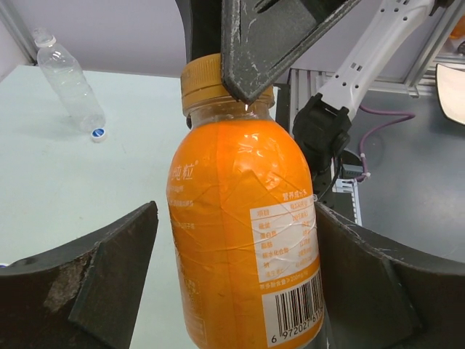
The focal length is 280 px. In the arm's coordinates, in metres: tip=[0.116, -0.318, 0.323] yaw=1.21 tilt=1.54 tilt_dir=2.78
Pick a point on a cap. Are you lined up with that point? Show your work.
Cap: at (200, 76)
Spot straight below the gripper: (231, 210)
Error right in the image ≈ -0.010 m
Error up in the image ≈ 0.019 m
Image right, in the arm's axes = (cos(yaw), sin(yaw)) = (cos(1.21), sin(1.21)) = (0.353, 0.936)
Image up, in the arm's axes = (-sin(yaw), cos(yaw)) = (-0.936, 0.353)
Move = error right × image right + error up × image up = -0.010 × (0.353, 0.936) + 0.019 × (-0.936, 0.353) = (-0.021, -0.003) m
New position = tip + move = (0.116, -0.318) + (-0.021, -0.003) = (0.095, -0.321) m
Distance to move = √((-0.021)² + (-0.003)²) = 0.021 m
Lined up (within 0.02 m)? 0.021 ≥ 0.02, so no
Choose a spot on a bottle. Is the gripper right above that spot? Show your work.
Bottle: at (240, 192)
Spot straight below the gripper: (231, 210)
Error right in the image ≈ 0.004 m
Error up in the image ≈ -0.023 m, after correcting for the viewing angle (in raw pixels, the point is above the landing spot)
Image right, in the arm's axes = (cos(yaw), sin(yaw)) = (cos(1.21), sin(1.21)) = (0.353, 0.936)
Image up, in the arm's axes = (-sin(yaw), cos(yaw)) = (-0.936, 0.353)
Move = error right × image right + error up × image up = 0.004 × (0.353, 0.936) + (-0.023) × (-0.936, 0.353) = (0.023, -0.004) m
New position = tip + move = (0.116, -0.318) + (0.023, -0.004) = (0.139, -0.322) m
Distance to move = √(0.023² + (-0.004)²) = 0.023 m
Lined up (within 0.02 m)? 0.023 ≥ 0.02, so no
